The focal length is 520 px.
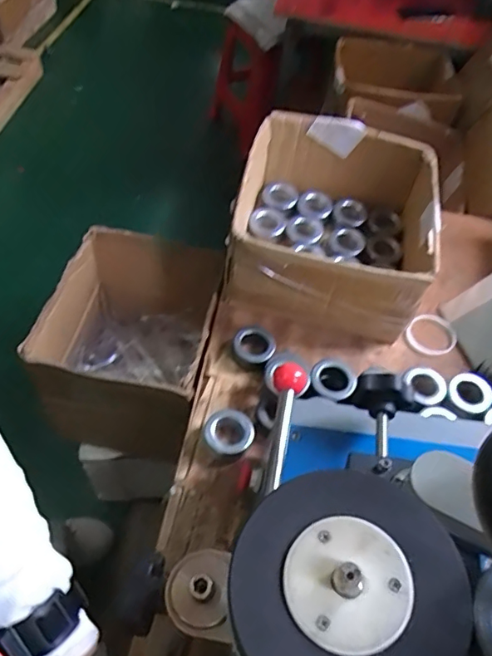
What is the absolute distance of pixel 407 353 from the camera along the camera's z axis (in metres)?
0.891

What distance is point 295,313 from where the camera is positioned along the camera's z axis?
34.38 inches

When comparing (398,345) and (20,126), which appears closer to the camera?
(398,345)

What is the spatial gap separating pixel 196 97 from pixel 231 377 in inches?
65.21

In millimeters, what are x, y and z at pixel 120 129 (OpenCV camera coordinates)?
(-537, -848, 2211)

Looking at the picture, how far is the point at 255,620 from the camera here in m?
0.286

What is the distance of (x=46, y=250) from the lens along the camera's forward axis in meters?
2.328

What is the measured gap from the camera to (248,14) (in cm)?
169.9

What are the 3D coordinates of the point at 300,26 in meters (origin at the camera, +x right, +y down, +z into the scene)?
(0.154, -0.857, 1.471)

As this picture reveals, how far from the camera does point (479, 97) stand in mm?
1239

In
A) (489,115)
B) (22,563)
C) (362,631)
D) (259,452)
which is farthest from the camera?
(489,115)

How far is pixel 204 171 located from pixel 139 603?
6.280ft

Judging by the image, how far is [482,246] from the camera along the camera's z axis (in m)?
1.048

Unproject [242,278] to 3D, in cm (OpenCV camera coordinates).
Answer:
(-0.6, -7.8, 81.6)

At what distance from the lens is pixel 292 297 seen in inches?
32.50

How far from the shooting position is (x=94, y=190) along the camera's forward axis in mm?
2251

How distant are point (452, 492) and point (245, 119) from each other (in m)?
1.728

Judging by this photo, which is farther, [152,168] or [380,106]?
[152,168]

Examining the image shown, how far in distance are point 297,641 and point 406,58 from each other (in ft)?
4.781

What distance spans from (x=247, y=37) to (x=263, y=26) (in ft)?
0.425

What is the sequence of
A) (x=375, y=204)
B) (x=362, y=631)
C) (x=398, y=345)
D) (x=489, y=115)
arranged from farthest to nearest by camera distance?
1. (x=489, y=115)
2. (x=375, y=204)
3. (x=398, y=345)
4. (x=362, y=631)

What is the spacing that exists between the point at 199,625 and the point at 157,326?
0.815 m

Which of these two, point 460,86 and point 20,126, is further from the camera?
point 20,126
